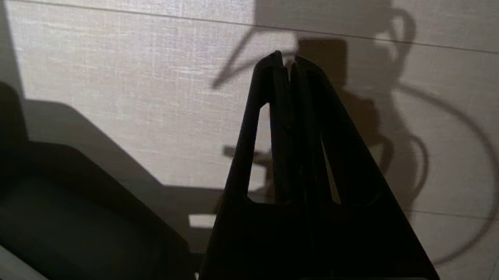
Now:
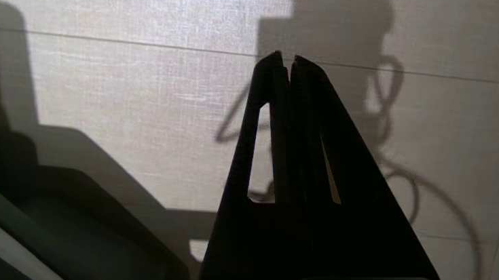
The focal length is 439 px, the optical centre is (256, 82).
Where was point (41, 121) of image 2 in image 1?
[27, 95]
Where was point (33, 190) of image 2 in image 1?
[24, 166]
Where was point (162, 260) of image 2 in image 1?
[161, 235]
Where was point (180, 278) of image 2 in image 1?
[178, 253]
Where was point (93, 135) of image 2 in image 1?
[84, 110]
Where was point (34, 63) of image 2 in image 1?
[15, 33]
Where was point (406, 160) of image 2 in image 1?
[419, 138]
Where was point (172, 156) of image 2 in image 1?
[169, 133]
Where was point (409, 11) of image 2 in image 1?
out of view
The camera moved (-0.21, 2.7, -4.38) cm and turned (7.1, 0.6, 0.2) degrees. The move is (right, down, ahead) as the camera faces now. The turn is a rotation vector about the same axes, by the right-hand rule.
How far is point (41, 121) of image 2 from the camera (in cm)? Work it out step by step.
Same point in image 1: (27, 95)
Lens distortion: small
Without the rotation = (27, 95) rotated by (-7.1, -0.6, -0.2) degrees = (19, 151)
Parallax in y = 151 − 121 = 30 px
Pixels from centre = 151 − 82 = 69 px
Depth = (focal length × move down − pixels from centre × move ahead) ÷ parallax = (439 × 2.7 − 69 × (-4.38)) ÷ 30 = (1185.3 − (-302.22)) ÷ 30 = 1487.52 ÷ 30 = 49.6 cm
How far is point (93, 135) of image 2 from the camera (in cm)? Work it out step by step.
Same point in image 1: (84, 110)
Lens distortion: small
Without the rotation = (84, 110) rotated by (-7.1, -0.6, -0.2) degrees = (76, 166)
Parallax in y = 166 − 135 = 31 px
Pixels from centre = 166 − 82 = 84 px
Depth = (focal length × move down − pixels from centre × move ahead) ÷ parallax = (439 × 2.7 − 84 × (-4.38)) ÷ 31 = (1185.3 − (-367.92)) ÷ 31 = 1553.22 ÷ 31 = 50.1 cm
